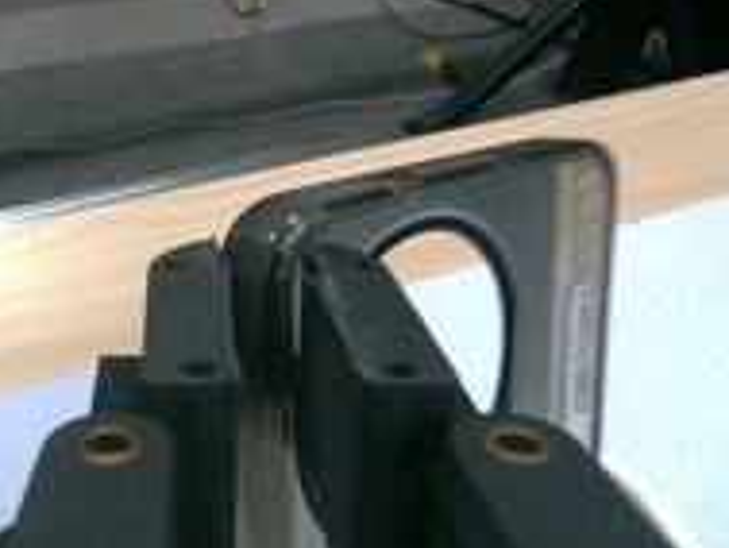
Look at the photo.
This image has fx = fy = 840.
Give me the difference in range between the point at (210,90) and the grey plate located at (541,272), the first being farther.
1426 millimeters.
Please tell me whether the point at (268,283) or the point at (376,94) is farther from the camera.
The point at (376,94).
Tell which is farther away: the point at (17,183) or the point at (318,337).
The point at (17,183).
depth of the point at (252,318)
108 millimeters.
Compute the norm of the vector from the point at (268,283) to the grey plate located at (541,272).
45 millimeters.
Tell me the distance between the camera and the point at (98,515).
60 millimeters.
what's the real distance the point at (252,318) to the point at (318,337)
17 millimeters.
